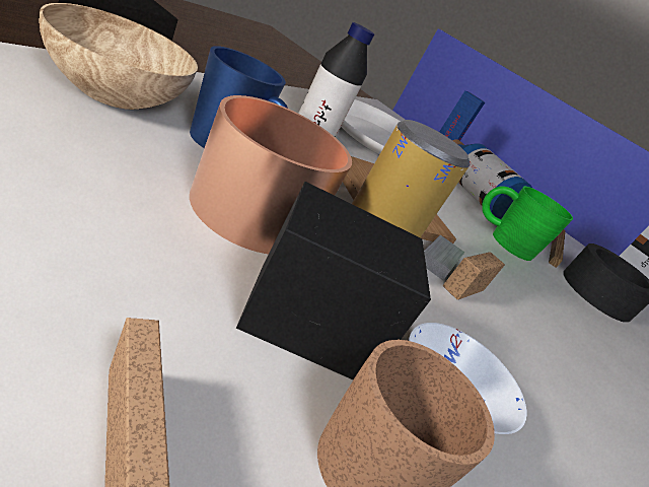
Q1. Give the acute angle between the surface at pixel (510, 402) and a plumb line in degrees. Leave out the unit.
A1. 46

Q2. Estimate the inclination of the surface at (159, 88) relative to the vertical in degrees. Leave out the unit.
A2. 16

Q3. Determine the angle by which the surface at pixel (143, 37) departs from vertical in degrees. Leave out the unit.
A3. 10

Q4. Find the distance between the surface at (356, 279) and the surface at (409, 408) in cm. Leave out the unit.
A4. 8

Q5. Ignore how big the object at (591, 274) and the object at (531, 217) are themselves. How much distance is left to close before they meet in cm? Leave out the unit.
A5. 4

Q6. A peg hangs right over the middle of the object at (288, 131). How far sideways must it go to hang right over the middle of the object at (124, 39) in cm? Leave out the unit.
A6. 20

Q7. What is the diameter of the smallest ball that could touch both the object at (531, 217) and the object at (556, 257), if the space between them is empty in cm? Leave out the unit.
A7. 3

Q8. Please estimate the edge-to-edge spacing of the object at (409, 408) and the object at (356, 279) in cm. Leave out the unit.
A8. 2

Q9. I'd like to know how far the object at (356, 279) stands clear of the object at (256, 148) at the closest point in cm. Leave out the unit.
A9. 2

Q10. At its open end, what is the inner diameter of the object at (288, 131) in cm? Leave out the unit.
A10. 10

